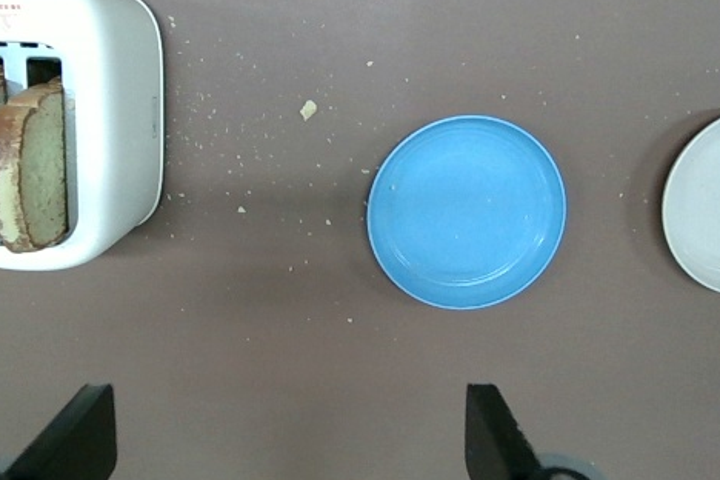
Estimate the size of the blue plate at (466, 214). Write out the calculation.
True size ≈ 19.8 cm
Edges: (368, 212), (565, 212)
Size in the image = 565 − 368 = 197 px
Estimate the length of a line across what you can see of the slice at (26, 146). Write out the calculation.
True size ≈ 10.4 cm
Edges: (24, 91), (30, 249)
Size in the image = √((30 − 24)² + (249 − 91)²) = 158 px
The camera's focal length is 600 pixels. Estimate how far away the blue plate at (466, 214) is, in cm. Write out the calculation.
Depth = focal length × true size / size in the image = 600 × 19.8 / 197 = 60.3 cm
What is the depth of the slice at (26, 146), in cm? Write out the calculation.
Depth = focal length × true size / size in the image = 600 × 10.4 / 158 = 39.5 cm
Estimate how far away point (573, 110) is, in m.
0.60
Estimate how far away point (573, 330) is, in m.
0.64
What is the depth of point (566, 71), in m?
0.59
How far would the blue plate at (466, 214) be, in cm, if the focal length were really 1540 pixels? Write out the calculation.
Depth = focal length × true size / size in the image = 1540 × 19.8 / 197 = 154.8 cm
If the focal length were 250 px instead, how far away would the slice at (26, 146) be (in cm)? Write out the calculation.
Depth = focal length × true size / size in the image = 250 × 10.4 / 158 = 16.5 cm
